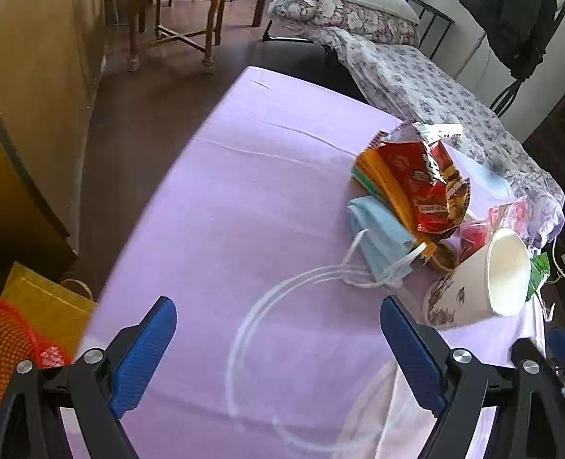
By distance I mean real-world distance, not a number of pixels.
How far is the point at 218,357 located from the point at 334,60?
131.7 cm

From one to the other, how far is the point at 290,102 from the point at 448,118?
72.5cm

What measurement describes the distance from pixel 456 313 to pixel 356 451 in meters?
0.118

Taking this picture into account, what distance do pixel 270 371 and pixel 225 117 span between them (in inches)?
9.53

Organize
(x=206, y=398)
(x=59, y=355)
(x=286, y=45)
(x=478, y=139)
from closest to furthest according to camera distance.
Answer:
(x=206, y=398) → (x=59, y=355) → (x=478, y=139) → (x=286, y=45)

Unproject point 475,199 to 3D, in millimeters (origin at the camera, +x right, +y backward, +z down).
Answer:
(263, -310, -40)

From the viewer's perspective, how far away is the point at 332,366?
6.67 inches

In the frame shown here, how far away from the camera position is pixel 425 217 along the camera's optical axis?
0.208 metres

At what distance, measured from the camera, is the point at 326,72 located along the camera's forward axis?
4.521ft

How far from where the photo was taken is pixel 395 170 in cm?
21.6

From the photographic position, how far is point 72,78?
57.4 centimetres

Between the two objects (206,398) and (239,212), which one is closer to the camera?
(206,398)

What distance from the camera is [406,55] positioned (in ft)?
3.808

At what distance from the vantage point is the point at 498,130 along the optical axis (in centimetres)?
89.6

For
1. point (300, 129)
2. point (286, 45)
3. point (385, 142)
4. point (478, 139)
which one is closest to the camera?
point (385, 142)

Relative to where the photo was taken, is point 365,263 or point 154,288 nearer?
point 154,288

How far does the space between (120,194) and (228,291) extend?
0.747m

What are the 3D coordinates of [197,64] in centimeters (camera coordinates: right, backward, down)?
(-43.7, -119.1, -84.6)

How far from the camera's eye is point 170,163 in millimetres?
844

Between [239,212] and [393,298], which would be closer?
[393,298]

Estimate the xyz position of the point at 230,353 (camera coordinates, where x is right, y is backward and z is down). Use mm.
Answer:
(-32, -160, 79)

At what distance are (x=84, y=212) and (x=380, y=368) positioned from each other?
86.2cm

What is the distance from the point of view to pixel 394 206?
0.212m
